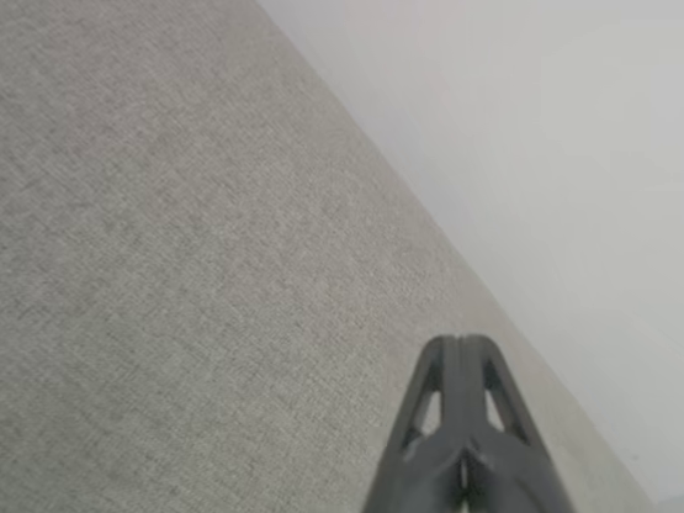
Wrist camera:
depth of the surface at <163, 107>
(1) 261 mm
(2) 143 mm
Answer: 1
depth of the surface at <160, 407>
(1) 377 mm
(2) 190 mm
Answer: 2
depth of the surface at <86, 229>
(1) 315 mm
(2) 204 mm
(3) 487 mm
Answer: 2
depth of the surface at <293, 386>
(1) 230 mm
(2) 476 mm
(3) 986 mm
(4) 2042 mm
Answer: 1
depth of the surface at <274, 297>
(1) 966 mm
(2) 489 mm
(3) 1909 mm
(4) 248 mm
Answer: 4
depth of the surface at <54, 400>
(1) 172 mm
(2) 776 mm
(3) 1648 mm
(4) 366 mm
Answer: 1
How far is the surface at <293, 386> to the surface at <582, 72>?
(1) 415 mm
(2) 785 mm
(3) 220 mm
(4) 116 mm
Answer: 1
